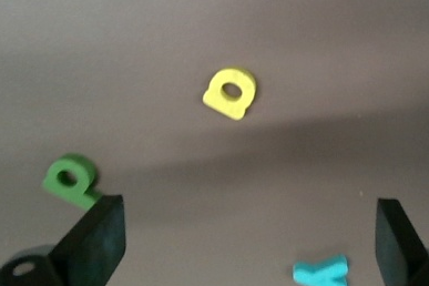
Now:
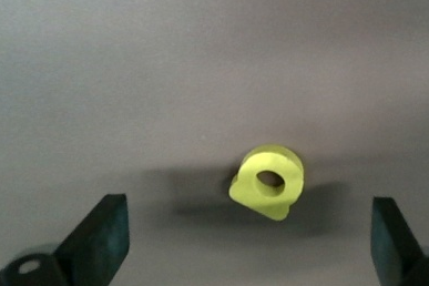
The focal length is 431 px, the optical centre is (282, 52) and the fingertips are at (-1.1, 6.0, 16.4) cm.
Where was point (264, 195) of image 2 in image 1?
[227, 101]
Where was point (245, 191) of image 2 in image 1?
[214, 97]
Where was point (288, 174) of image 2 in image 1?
[244, 85]
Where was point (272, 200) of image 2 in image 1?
[233, 104]
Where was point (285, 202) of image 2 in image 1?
[242, 106]
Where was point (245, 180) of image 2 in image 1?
[214, 89]
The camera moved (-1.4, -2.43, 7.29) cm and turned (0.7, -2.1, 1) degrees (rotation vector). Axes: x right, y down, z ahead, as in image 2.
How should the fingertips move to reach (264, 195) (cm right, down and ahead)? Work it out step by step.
Same point in image 1: (227, 101)
Lens distortion: small
Without the rotation = (227, 101) rotated by (-0.7, 2.1, -1) degrees = (244, 107)
Shift in y = 107 - 195 = -88 px
Pixels from centre = 107 - 52 = 55 px
Depth = (focal length * move down - pixels from centre * move ahead) / shift = (431 * (-2.43) - 55 * 7.29) / (-88) = (-1047.33 - 400.95) / (-88) = -1448.28 / (-88) = 16.5 cm
Right of the camera = (x - centre x) * depth / focal length = (264 - 282) * 16.5 / 431 = -0.7 cm
Down from the camera = (y - centre y) * depth / focal length = (195 - 52) * 16.5 / 431 = 5.5 cm
From the fingertips = (right, down, depth) - fingertips = (-0.7, 5.5, 16.5) - (-1.1, 6.0, 16.4) = (0.4, -0.5, 0.1) cm
Between the fingers? yes
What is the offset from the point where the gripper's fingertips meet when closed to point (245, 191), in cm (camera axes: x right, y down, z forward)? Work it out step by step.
Same point in image 1: (214, 97)
Lens distortion: small
Without the rotation = (214, 97) rotated by (-0.7, 2.1, -1) degrees = (231, 103)
Shift in y = 103 - 191 = -88 px
Pixels from centre = 103 - 52 = 51 px
Depth = (focal length * move down - pixels from centre * move ahead) / shift = (431 * (-2.43) - 51 * 7.29) / (-88) = (-1047.33 - 371.79) / (-88) = -1419.12 / (-88) = 16.1 cm
Right of the camera = (x - centre x) * depth / focal length = (245 - 282) * 16.1 / 431 = -1.4 cm
Down from the camera = (y - centre y) * depth / focal length = (191 - 52) * 16.1 / 431 = 5.2 cm
From the fingertips = (right, down, depth) - fingertips = (-1.4, 5.2, 16.1) - (-1.1, 6.0, 16.4) = (-0.3, -0.8, -0.3) cm
Between the fingers? yes
